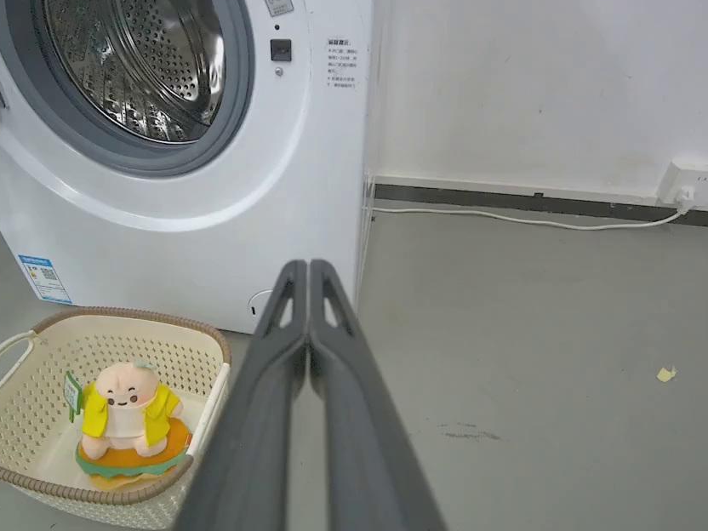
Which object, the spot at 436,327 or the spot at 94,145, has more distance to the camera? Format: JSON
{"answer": "spot at 436,327"}

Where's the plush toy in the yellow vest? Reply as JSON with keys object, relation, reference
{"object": "plush toy", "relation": "in", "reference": "basket"}

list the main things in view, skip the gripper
washing machine, basket, plush toy, power cord, wall socket

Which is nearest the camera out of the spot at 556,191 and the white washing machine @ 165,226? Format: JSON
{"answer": "white washing machine @ 165,226"}

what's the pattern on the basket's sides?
rows of small holes

